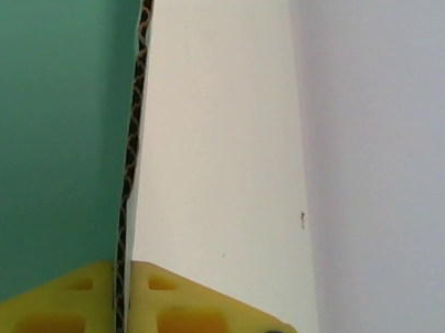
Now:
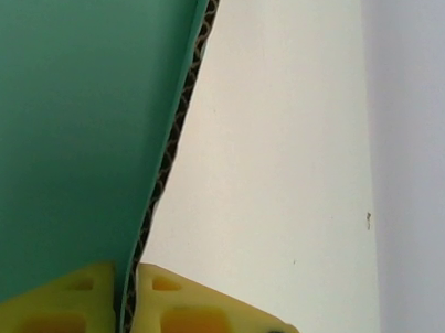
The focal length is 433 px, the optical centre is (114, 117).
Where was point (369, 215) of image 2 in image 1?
[303, 215]
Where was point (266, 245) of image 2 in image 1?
[191, 235]
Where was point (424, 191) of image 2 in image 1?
[354, 191]
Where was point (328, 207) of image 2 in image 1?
[258, 203]
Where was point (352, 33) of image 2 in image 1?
[281, 39]
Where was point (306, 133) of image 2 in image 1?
[233, 130]
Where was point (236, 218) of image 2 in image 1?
[157, 207]
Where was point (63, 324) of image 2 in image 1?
on the gripper
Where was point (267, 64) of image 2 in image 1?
[190, 59]
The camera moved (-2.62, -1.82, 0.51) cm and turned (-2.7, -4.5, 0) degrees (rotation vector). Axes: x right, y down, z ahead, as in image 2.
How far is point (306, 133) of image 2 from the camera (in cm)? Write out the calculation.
Same point in image 1: (233, 130)
Lens distortion: small
Without the rotation = (233, 130) rotated by (2.7, 4.5, 0) degrees = (270, 110)
Parallax in x = 270 - 306 = -36 px
Pixels from centre = 270 - 114 = 156 px
Depth = (focal length × move right - pixels from centre × move ahead) / parallax = (433 × (-2.62) - 156 × 0.51) / (-36) = (-1134.46 - 79.56) / (-36) = -1214.02 / (-36) = 33.7 cm
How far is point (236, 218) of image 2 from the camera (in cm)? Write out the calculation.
Same point in image 1: (157, 207)
Lens distortion: small
Without the rotation = (157, 207) rotated by (2.7, 4.5, 0) degrees = (191, 187)
Parallax in x = 191 - 236 = -45 px
Pixels from centre = 191 - 114 = 77 px
Depth = (focal length × move right - pixels from centre × move ahead) / parallax = (433 × (-2.62) - 77 × 0.51) / (-45) = (-1134.46 - 39.27) / (-45) = -1173.73 / (-45) = 26.1 cm
